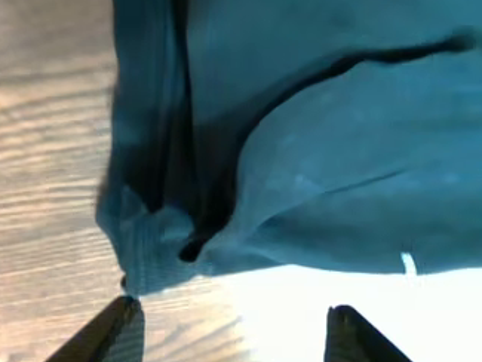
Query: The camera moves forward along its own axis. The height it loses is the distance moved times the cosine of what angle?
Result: 39°
